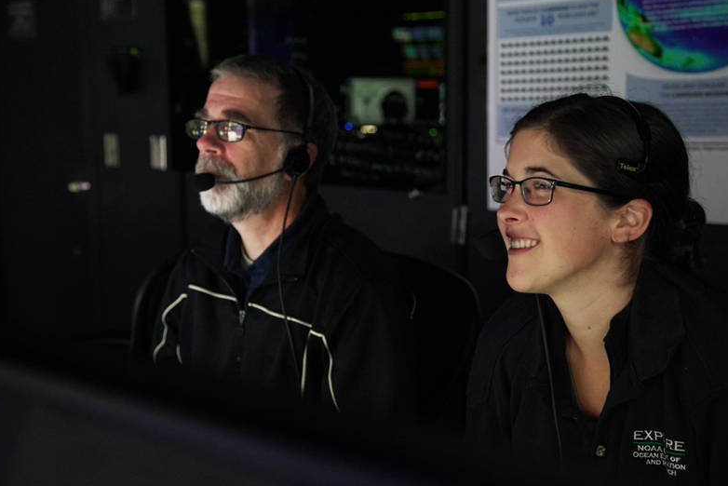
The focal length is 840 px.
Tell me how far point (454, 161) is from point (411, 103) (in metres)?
0.29

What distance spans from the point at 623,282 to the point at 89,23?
3214 mm

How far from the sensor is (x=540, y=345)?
1339 mm

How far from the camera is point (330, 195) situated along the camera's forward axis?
3.21 m

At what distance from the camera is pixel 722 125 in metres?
2.25

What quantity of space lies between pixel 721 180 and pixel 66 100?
3053mm

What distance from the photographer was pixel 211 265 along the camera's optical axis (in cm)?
183

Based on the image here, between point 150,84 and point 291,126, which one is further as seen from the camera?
point 150,84

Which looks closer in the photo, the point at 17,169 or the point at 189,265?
the point at 189,265

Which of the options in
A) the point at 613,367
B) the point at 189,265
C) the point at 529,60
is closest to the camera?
the point at 613,367

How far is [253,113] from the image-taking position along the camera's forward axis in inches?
76.3

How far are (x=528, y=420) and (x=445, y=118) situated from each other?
1711 millimetres

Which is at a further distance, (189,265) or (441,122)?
(441,122)

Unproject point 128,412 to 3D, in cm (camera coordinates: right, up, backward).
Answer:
(-7, -5, -26)

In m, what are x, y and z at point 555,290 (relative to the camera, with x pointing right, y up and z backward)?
(0.31, -0.08, -1.37)

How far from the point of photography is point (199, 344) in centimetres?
179

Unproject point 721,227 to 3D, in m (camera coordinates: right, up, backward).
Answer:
(0.99, 0.04, -2.32)

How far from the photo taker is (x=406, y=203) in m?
2.99

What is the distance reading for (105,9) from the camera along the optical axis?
12.5 feet

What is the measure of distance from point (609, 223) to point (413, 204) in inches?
63.6

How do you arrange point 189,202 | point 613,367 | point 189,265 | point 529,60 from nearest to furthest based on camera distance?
1. point 613,367
2. point 189,265
3. point 529,60
4. point 189,202

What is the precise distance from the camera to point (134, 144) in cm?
381

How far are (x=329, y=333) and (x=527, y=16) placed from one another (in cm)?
144
